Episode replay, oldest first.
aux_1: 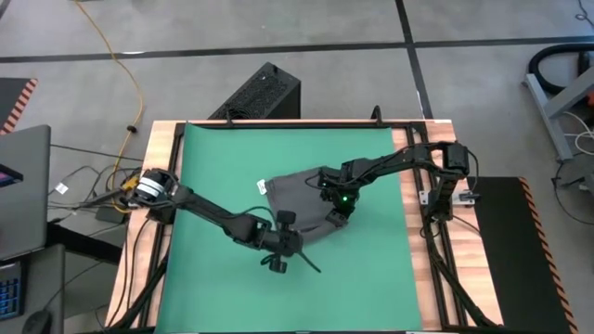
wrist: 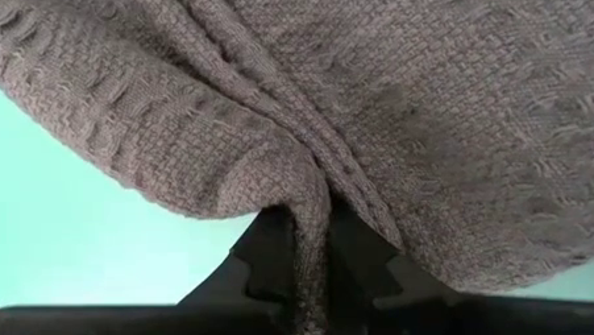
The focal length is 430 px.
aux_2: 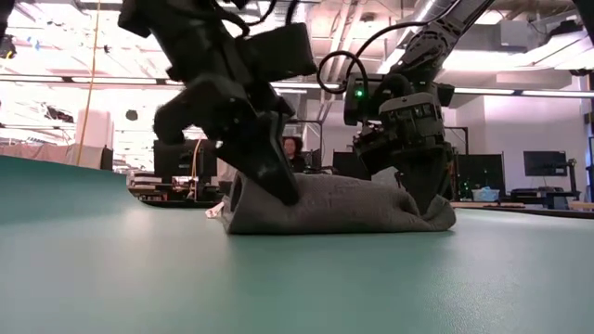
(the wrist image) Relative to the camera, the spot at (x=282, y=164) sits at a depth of 98 mm.
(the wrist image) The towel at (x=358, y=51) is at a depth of 109 mm.
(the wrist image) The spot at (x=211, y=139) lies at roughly 104 mm from the camera.
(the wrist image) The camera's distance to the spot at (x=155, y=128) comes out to 107 mm.
